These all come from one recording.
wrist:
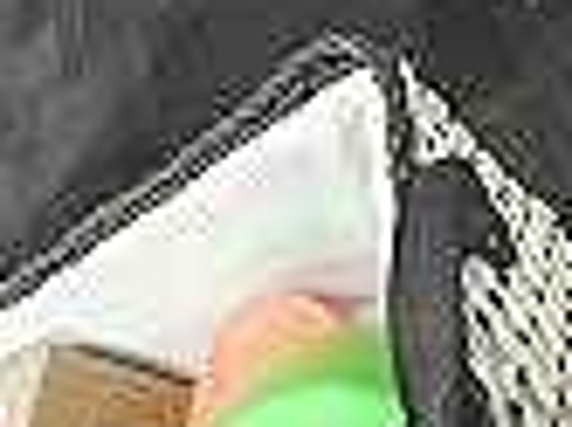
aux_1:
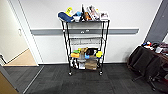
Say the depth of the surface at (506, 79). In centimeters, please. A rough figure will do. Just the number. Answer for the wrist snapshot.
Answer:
83
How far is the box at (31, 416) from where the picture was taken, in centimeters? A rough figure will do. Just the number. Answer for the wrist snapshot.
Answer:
34
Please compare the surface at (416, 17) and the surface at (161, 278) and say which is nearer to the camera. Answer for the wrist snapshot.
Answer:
surface at (161, 278)
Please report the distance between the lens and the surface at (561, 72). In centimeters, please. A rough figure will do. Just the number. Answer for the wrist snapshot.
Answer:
78
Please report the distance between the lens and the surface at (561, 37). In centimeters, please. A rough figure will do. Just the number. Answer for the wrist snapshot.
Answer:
78
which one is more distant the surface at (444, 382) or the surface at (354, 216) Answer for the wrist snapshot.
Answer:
surface at (354, 216)
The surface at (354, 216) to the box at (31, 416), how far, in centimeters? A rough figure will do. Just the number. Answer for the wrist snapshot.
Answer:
20
